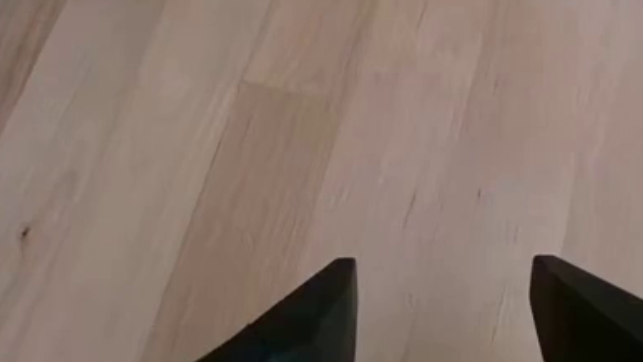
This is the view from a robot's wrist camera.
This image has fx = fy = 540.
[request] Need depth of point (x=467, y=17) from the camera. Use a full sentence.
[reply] Measured from the camera, point (x=467, y=17) is 226 mm away.
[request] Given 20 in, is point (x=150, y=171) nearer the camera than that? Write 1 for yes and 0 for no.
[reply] 1
